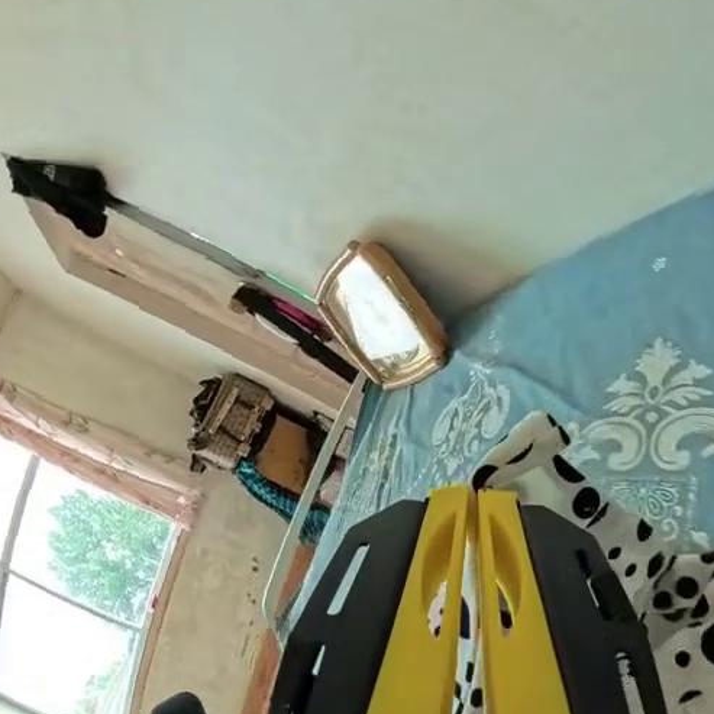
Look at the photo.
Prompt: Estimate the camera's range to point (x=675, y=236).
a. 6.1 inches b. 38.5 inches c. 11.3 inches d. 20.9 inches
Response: d

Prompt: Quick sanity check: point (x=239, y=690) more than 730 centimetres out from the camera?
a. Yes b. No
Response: b

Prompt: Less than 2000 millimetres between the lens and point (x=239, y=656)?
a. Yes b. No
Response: b

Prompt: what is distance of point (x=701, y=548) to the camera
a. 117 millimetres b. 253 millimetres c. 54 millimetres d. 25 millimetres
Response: b

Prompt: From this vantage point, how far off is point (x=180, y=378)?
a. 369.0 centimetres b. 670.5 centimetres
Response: a

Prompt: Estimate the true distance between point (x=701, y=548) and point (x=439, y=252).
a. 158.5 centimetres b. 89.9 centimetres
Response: b

